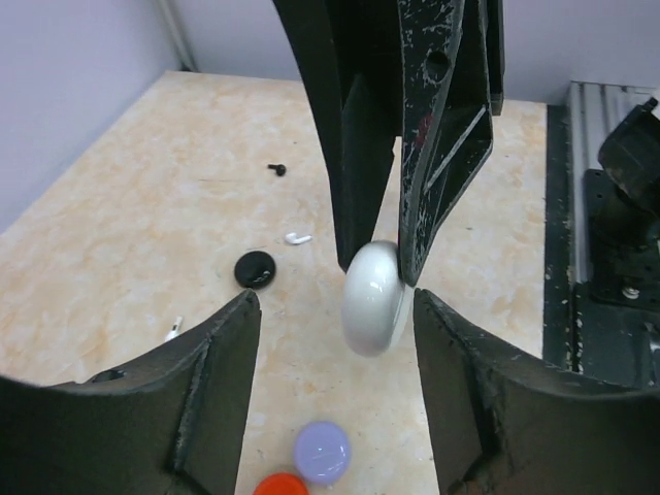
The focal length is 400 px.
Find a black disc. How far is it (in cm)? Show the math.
Position in the image: (255, 267)
Edge pixels: (234, 269), (275, 269)
Apparent size = 275 - 234 = 41 px
Physical size: about 4.8 cm
Depth = focal length * physical size / apparent size = 400 * 4.8 / 41 = 46.8 cm
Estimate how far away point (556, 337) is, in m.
0.406
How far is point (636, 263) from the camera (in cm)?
42.4
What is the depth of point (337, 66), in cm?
14.5
